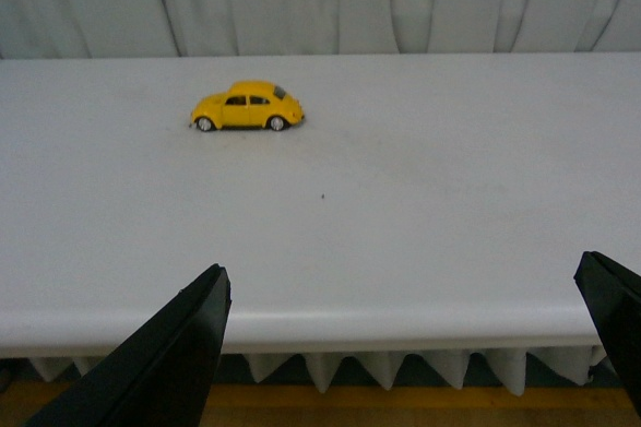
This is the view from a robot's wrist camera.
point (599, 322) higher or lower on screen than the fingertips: Lower.
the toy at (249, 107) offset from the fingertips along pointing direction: 0.38 m.
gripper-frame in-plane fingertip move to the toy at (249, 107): 0.12 m left; 0.11 m down.
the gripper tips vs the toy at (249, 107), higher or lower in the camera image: Lower.
